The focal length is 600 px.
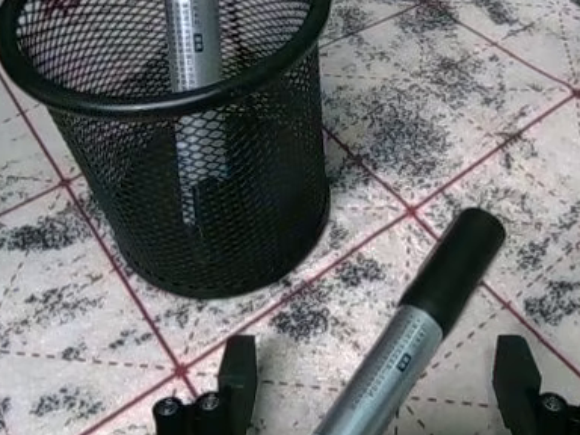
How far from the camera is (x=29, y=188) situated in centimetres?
25.7

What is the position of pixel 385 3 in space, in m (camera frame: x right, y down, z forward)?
(0.052, -0.115, 0.309)

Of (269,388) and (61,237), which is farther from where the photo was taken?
(61,237)

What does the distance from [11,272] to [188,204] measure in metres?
0.098

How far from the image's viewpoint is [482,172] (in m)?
0.239

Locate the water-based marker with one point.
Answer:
(401, 355)

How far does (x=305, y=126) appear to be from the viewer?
0.180 meters

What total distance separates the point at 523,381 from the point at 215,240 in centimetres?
9.8

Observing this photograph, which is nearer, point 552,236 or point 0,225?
point 552,236

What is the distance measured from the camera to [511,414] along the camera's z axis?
0.483 ft

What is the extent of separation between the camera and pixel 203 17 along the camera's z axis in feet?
0.592

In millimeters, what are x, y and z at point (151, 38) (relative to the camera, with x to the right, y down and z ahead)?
(-51, -67, 221)

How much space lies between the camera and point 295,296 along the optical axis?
21.6 centimetres

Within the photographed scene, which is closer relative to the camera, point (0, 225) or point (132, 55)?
point (132, 55)

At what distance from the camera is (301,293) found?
0.712 feet

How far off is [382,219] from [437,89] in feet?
0.253

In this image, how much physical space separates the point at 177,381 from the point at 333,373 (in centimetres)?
5.1

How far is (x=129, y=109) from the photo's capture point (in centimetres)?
13.6

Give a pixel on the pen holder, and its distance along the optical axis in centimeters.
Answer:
(239, 200), 17.8 centimeters
